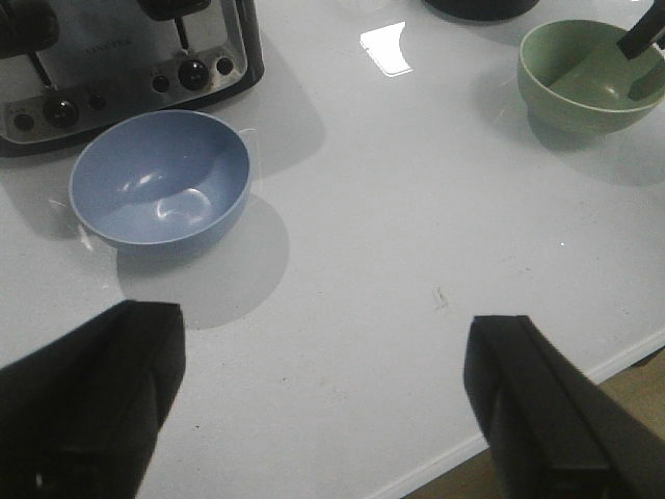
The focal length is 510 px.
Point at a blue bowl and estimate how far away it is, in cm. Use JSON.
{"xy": [160, 184], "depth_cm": 43.7}
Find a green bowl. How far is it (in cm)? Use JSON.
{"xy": [557, 46], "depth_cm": 49.7}
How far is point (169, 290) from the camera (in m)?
0.388
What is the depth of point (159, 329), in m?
0.098
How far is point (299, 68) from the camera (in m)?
0.543
